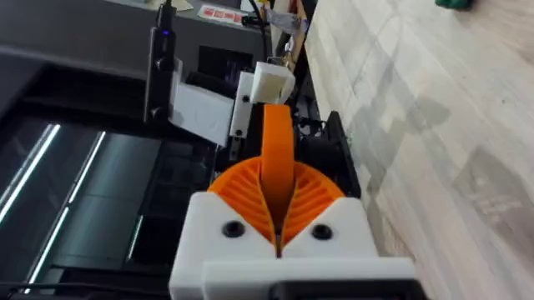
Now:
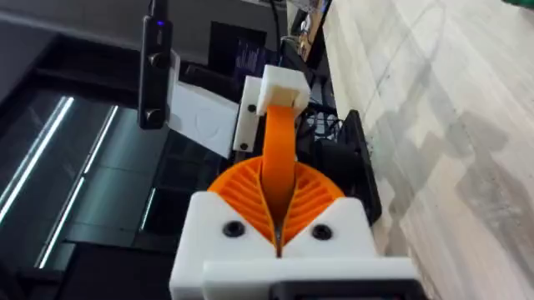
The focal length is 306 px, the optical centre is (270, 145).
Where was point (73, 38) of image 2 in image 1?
[61, 67]
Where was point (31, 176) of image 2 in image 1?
[14, 206]
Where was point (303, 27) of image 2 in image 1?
[287, 48]
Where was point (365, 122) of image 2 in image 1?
[344, 120]
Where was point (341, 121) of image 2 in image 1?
[324, 122]
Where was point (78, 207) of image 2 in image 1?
[63, 237]
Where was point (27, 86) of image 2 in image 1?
[13, 114]
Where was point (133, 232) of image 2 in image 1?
[120, 262]
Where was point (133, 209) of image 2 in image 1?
[121, 237]
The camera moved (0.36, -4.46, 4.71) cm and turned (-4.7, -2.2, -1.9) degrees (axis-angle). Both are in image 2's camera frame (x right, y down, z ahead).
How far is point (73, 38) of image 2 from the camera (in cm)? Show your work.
Same point in image 1: (61, 67)
Lens distortion: small
With the camera's turn undone = (61, 67) rotated by (4.7, 2.2, 1.9) degrees = (76, 35)
Shift in x = 76 - 73 = 3 px, too small to triangulate
Depth by eye ≈ 314.2 cm
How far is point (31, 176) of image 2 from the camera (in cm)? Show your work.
Same point in image 1: (14, 206)
Lens distortion: small
With the camera's turn undone = (14, 206) rotated by (4.7, 2.2, 1.9) degrees = (35, 171)
Shift in y = 171 - 176 = -5 px, too small to triangulate
Depth by eye ≈ 288.1 cm
